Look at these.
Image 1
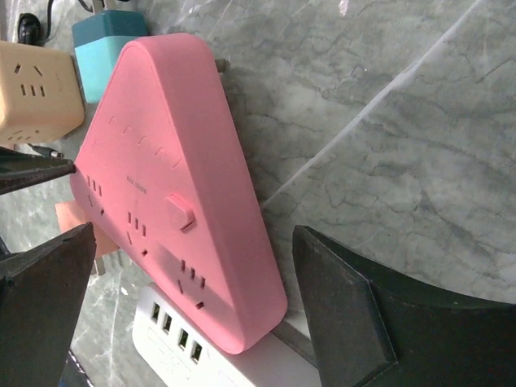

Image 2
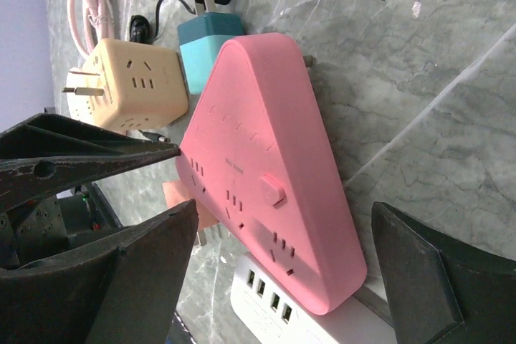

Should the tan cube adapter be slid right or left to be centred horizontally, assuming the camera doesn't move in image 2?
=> Right
